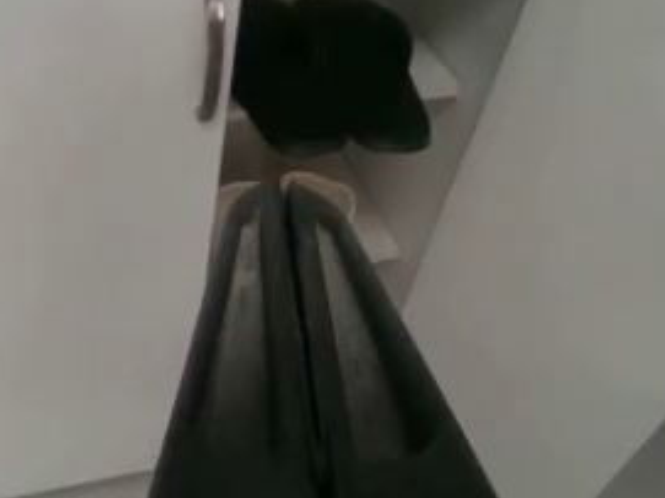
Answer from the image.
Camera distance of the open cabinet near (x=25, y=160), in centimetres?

I'd say 38.7 cm.

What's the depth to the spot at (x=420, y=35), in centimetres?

Roughly 61.8 cm from the viewpoint.

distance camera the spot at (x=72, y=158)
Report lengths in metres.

Maybe 0.397 m.

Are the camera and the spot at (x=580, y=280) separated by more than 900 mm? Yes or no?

no

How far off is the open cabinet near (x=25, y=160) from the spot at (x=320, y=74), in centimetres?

About 21.2 cm, straight-line.

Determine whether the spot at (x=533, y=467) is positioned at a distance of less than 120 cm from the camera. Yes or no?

yes

